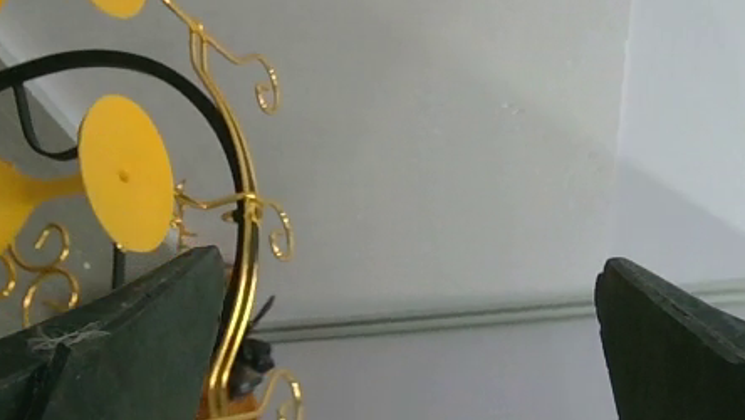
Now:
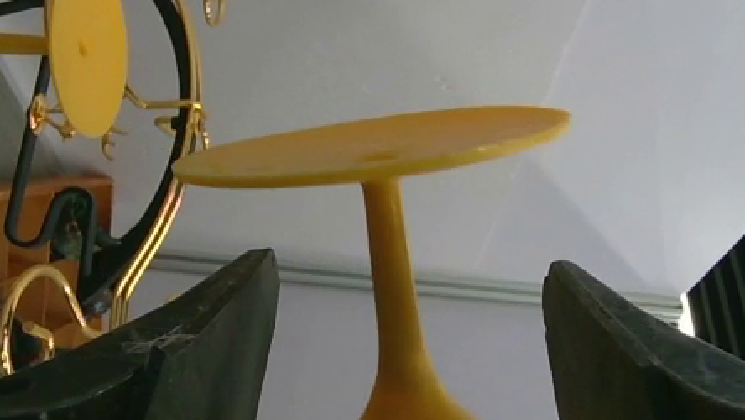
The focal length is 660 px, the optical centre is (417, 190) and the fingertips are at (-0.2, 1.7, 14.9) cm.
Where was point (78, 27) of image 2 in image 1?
[114, 158]
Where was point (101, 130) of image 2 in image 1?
[154, 242]
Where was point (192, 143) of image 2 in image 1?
[253, 231]
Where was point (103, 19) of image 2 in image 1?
[140, 143]
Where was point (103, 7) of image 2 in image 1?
[137, 133]
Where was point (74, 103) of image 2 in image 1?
[121, 226]
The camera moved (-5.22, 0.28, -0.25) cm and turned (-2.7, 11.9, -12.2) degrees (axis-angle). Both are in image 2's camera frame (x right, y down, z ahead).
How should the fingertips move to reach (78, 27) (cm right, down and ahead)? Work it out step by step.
In image 1: (114, 158)
Lens distortion: small
With the camera's turn undone = (114, 158) rotated by (2.7, -11.9, 12.2) degrees = (-54, 33)
Parallax in x = -54 − 78 = -132 px
Pixels from centre = -54 − 417 = -471 px
Depth = (focal length × move right − pixels from centre × move ahead) / parallax = (660 × (-5.22) − (-471) × (-0.25)) / (-132) = (-3445.2 − 117.75) / (-132) = -3562.95 / (-132) = 27.0 cm
Right of the camera ≈ -14.1 cm
Down from the camera ≈ -6.7 cm
From the fingertips = (right, down, depth) − fingertips = (-14.1, -6.7, 27.0) − (-0.2, 1.7, 14.9) = (-13.9, -8.4, 12.1) cm
Between the fingers? no
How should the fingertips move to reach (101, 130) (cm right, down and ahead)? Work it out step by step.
In image 1: (154, 242)
Lens distortion: small
With the camera's turn undone = (154, 242) rotated by (2.7, -11.9, 12.2) degrees = (-23, 136)
Parallax in x = -23 − 101 = -124 px
Pixels from centre = -23 − 417 = -440 px
Depth = (focal length × move right − pixels from centre × move ahead) / parallax = (660 × (-5.22) − (-440) × (-0.25)) / (-124) = (-3445.2 − 110) / (-124) = -3555.2 / (-124) = 28.7 cm
Right of the camera ≈ -13.9 cm
Down from the camera ≈ -2.6 cm
From the fingertips = (right, down, depth) − fingertips = (-13.9, -2.6, 28.7) − (-0.2, 1.7, 14.9) = (-13.7, -4.3, 13.8) cm
Between the fingers? no
